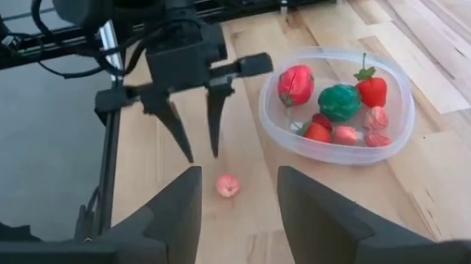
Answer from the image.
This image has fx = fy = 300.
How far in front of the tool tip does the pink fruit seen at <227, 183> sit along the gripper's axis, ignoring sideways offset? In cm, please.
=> 20.5 centimeters.
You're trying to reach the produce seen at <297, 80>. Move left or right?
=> Right.
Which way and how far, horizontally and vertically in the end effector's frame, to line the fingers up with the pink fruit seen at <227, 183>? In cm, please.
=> Right by 0.4 centimeters, then down by 13.0 centimeters.
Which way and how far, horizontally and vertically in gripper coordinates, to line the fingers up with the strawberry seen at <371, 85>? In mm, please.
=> Right by 187 millimeters, then down by 31 millimeters.
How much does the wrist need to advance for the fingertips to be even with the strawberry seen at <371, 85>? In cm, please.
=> 27.6 centimeters.
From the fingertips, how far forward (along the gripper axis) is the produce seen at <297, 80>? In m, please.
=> 0.289 meters.
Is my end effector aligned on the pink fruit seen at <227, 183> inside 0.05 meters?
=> No.
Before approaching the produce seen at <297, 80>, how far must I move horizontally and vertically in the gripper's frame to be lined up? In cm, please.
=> Right by 9.6 centimeters, then down by 2.7 centimeters.
